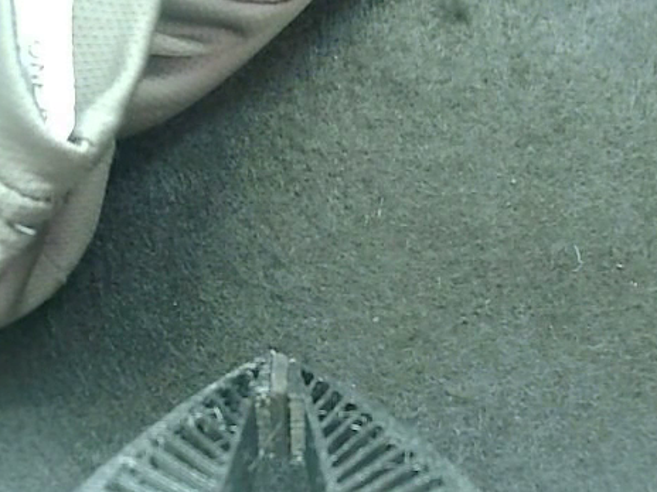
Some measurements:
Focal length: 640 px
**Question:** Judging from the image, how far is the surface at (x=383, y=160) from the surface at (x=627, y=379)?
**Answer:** 2.7in

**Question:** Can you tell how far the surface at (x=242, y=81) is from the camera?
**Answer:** 5.8in

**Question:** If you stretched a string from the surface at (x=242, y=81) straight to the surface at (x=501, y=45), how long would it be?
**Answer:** 2.3in

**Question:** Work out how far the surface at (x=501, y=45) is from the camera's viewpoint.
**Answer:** 5.7in

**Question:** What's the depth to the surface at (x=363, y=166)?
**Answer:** 5.6in

